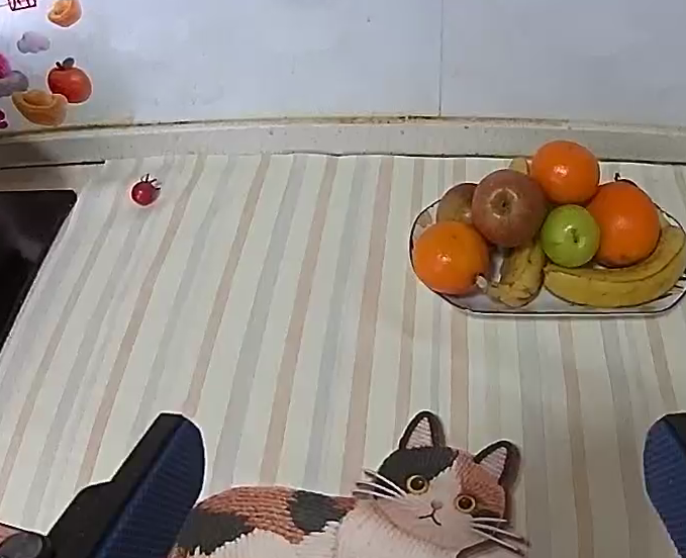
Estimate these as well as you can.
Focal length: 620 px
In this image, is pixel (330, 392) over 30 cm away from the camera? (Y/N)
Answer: Y
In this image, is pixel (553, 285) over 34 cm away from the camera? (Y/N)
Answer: Y
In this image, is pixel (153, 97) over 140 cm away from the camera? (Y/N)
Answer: N
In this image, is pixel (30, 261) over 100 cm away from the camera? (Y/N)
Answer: N
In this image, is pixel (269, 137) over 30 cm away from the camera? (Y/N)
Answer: Y
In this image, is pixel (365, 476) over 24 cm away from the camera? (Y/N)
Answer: Y
